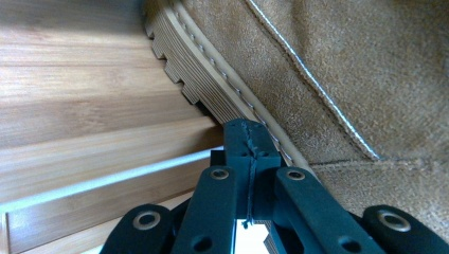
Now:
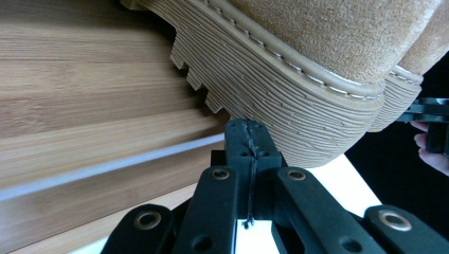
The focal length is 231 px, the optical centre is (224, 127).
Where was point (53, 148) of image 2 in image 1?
[113, 147]
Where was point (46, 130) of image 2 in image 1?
[105, 131]
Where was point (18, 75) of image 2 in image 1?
[78, 79]
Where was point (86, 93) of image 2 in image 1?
[135, 97]
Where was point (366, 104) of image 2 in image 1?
moved
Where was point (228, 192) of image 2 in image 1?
on the gripper
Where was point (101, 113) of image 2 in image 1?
[150, 116]
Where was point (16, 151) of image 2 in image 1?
[84, 150]
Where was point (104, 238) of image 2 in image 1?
hidden
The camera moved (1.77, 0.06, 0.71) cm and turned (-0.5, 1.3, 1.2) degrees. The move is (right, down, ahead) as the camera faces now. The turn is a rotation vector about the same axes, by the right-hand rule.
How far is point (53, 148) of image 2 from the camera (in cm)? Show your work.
Same point in image 1: (113, 147)
Lens distortion: small
Without the rotation = (113, 147) rotated by (0.5, -1.3, -1.2) degrees = (107, 148)
Shift in x = 107 − 53 = 54 px
Pixels from centre = 107 − 224 = -117 px
Depth = (focal length × move right − pixels from centre × move ahead) ÷ shift = (231 × 1.77 − (-117) × 0.71) ÷ 54 = (408.87 − (-83.07)) ÷ 54 = 491.94 ÷ 54 = 9.1 cm
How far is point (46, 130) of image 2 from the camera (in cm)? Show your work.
Same point in image 1: (105, 131)
Lens distortion: small
Without the rotation = (105, 131) rotated by (0.5, -1.3, -1.2) degrees = (98, 132)
Shift in x = 98 − 46 = 52 px
Pixels from centre = 98 − 224 = -126 px
Depth = (focal length × move right − pixels from centre × move ahead) ÷ shift = (231 × 1.77 − (-126) × 0.71) ÷ 52 = (408.87 − (-89.46)) ÷ 52 = 498.33 ÷ 52 = 9.6 cm
